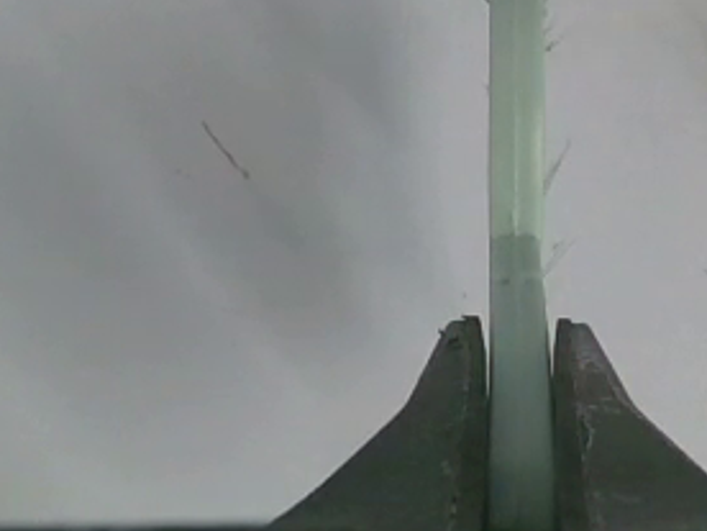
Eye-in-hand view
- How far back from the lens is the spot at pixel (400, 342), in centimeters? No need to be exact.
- around 38 cm
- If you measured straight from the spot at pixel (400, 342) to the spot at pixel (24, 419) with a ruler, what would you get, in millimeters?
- around 147 mm
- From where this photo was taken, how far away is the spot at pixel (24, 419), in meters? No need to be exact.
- around 0.41 m
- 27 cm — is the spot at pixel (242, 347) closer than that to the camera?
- no
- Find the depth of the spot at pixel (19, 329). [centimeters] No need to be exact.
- around 40 cm
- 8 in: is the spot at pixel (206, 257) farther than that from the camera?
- yes
